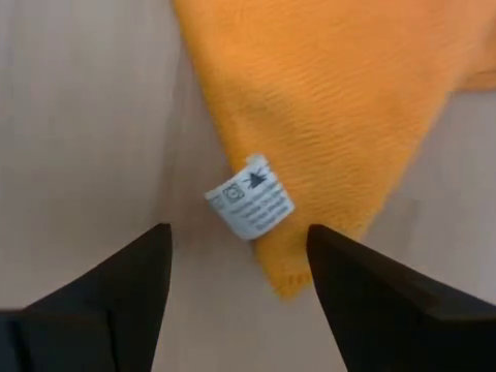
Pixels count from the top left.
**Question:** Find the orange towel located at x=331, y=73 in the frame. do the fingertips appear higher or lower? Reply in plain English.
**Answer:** In the frame, the fingertips appear lower than the orange towel located at x=331, y=73.

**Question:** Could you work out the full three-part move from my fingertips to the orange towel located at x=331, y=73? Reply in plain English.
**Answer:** To get to the orange towel located at x=331, y=73: 2.6 cm right, 5.2 cm up and 1.2 cm forward.

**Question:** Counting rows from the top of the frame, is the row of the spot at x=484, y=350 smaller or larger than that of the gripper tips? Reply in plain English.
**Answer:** The row number is larger for the spot at x=484, y=350.

